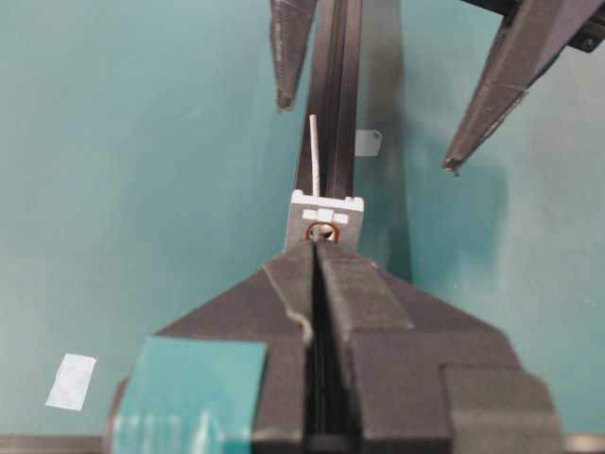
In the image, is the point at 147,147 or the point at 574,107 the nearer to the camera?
the point at 147,147

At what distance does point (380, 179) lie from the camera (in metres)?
0.256

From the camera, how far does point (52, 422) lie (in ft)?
0.582

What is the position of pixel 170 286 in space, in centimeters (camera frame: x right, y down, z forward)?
(-4.4, 1.7, 21.0)

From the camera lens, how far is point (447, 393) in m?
0.071

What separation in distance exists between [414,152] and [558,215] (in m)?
0.065

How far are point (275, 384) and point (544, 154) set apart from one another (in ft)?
0.786

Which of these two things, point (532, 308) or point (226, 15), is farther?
point (226, 15)

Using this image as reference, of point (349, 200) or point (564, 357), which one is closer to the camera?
point (349, 200)

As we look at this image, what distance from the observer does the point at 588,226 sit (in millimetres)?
251

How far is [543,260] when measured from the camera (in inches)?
9.32

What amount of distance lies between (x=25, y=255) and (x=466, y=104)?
0.670 ft

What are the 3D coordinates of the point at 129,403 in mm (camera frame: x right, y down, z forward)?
(-19, 19, 68)

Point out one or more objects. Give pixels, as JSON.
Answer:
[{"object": "wire", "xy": [314, 150]}]

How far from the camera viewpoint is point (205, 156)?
250 millimetres

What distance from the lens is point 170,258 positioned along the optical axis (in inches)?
8.55

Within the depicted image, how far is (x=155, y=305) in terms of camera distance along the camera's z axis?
205mm

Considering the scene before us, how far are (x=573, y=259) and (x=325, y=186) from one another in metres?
0.112
